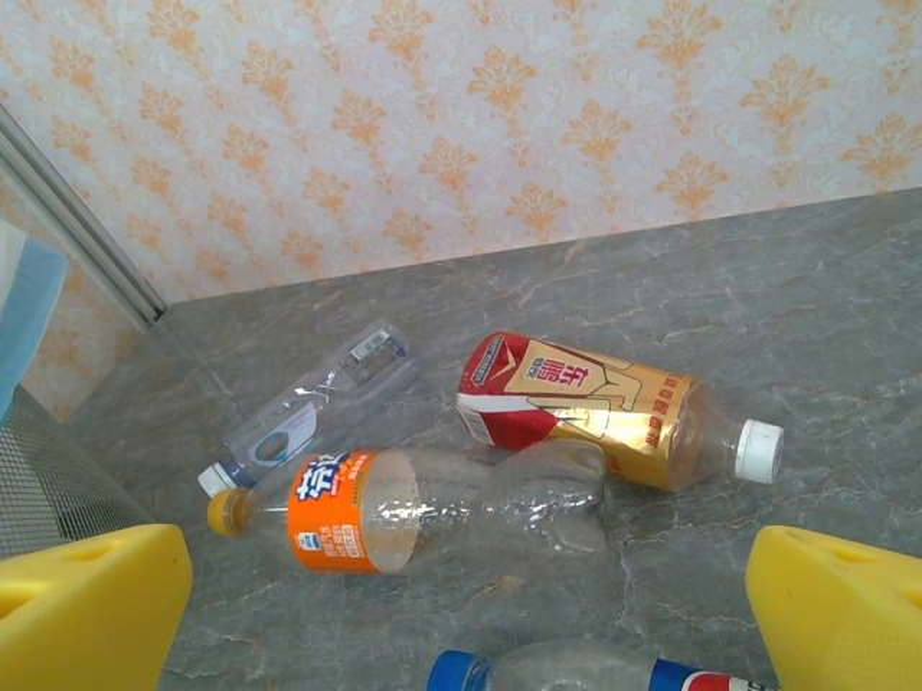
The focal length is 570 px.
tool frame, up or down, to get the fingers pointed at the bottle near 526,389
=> The gripper should go down.
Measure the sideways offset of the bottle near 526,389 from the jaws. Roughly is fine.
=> From here, 3 centimetres to the right.
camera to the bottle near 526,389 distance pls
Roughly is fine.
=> I'd estimate 33 centimetres.
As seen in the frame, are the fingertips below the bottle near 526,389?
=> Yes.
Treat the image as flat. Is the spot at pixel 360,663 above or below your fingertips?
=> In the image, the spot at pixel 360,663 is below the fingertips.
